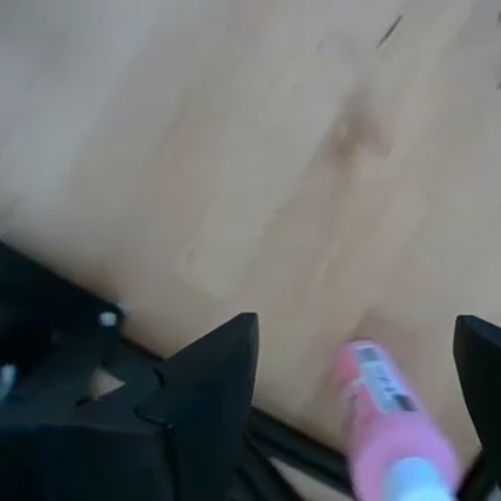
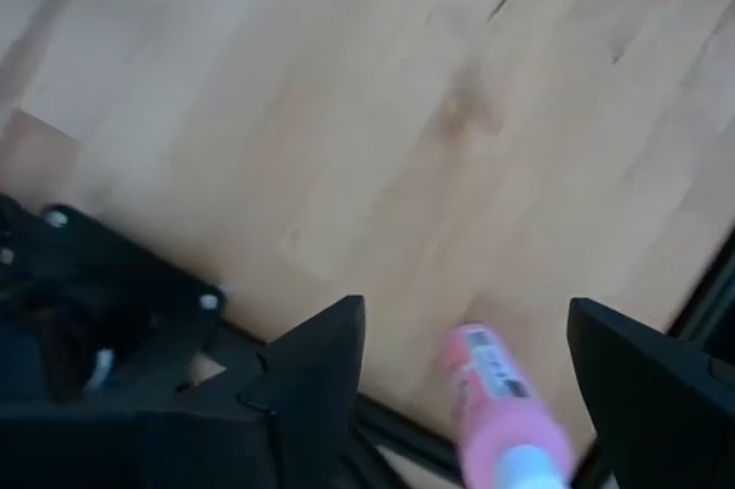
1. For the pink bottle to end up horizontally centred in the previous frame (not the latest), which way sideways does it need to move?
Left
